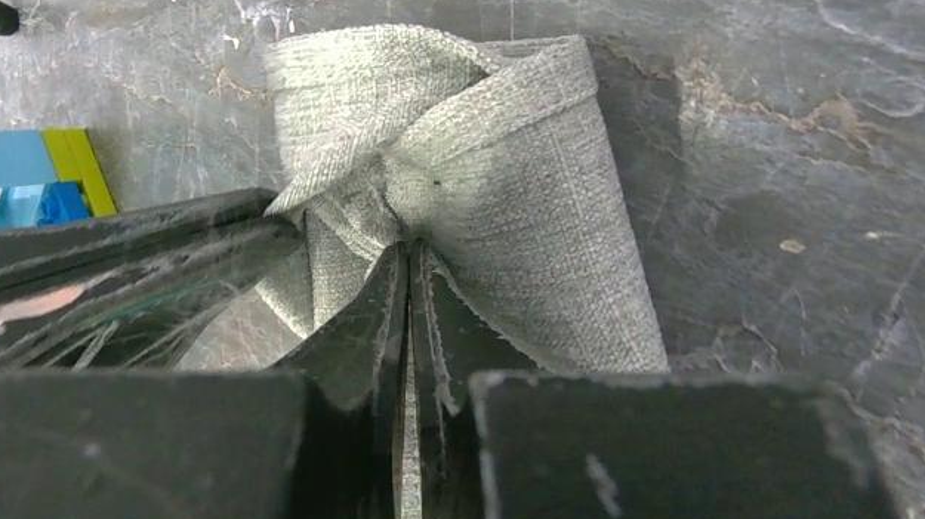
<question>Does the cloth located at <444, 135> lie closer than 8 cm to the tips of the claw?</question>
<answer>yes</answer>
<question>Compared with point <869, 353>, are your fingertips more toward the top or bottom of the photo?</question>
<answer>top</answer>
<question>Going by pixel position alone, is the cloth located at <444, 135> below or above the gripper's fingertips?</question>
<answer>above</answer>
